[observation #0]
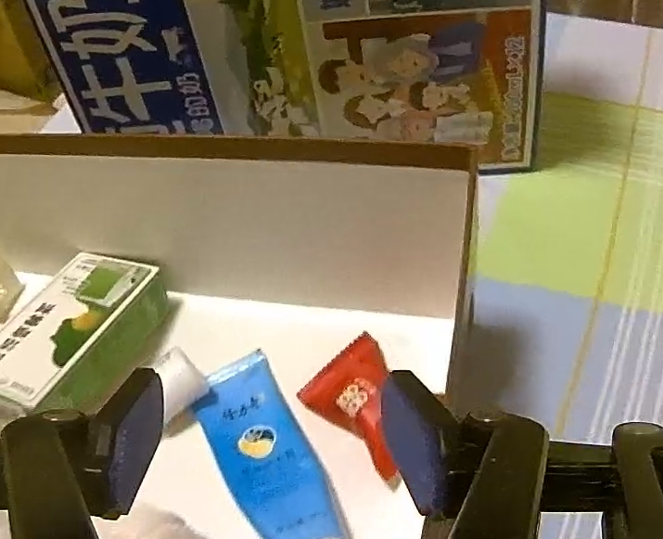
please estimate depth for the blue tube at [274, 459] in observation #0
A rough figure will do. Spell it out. three hundred six millimetres
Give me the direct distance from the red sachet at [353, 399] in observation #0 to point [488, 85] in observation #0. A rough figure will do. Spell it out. one hundred eighty-five millimetres
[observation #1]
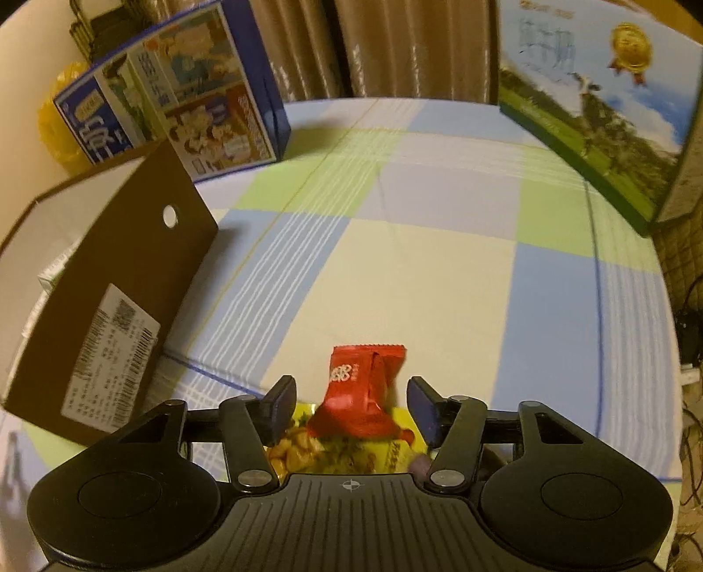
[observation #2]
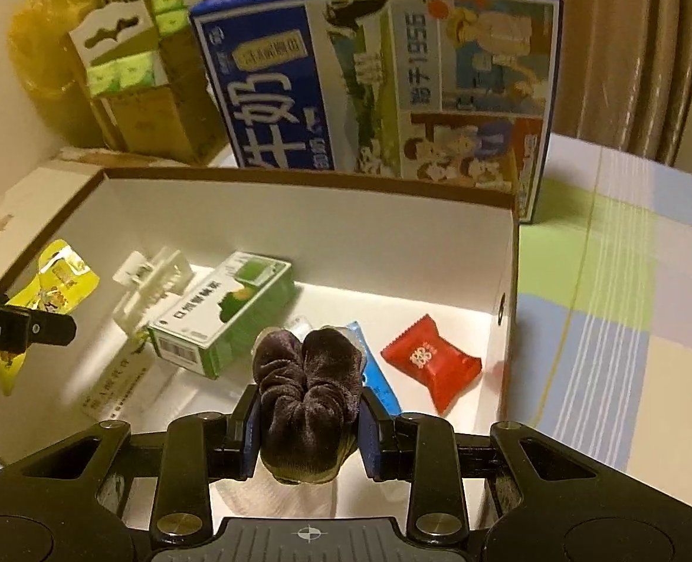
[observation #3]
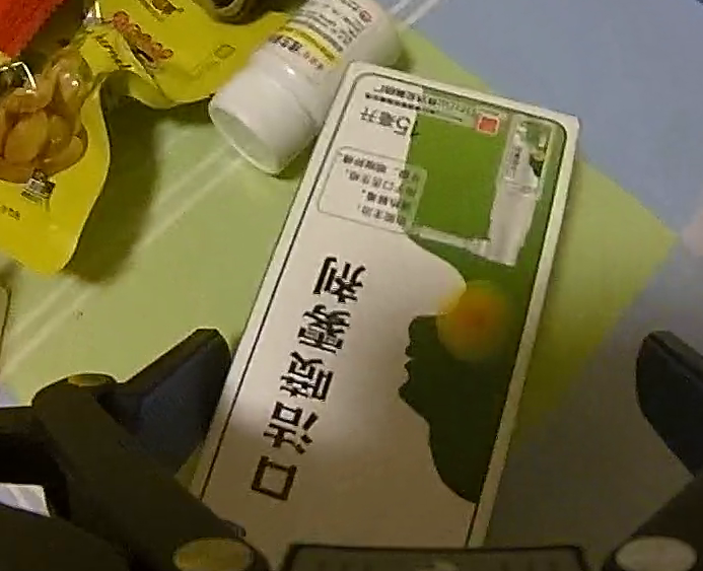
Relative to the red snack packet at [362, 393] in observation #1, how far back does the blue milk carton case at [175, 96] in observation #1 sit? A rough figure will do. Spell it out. one hundred eight millimetres
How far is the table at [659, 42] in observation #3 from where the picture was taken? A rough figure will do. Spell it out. two hundred three millimetres
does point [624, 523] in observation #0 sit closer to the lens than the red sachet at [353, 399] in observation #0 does yes
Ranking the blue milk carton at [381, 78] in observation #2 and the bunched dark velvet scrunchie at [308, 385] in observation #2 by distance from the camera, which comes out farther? the blue milk carton
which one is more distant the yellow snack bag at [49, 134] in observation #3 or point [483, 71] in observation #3 point [483, 71] in observation #3
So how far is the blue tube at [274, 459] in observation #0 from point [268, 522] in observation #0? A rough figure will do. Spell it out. thirty-three millimetres
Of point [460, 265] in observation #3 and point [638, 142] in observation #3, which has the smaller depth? point [460, 265] in observation #3
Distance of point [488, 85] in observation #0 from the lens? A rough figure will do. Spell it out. three hundred sixty-seven millimetres
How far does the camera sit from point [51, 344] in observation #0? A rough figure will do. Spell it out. three hundred eleven millimetres
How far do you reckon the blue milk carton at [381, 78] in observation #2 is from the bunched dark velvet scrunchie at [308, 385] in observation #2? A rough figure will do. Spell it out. two hundred sixty-three millimetres
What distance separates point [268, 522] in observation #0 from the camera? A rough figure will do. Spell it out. two hundred eighty millimetres
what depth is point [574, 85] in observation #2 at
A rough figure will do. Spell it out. one thousand one hundred ninety-one millimetres
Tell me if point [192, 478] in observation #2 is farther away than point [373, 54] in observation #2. no
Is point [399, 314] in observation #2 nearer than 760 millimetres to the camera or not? yes
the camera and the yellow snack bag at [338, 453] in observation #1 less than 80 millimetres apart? no
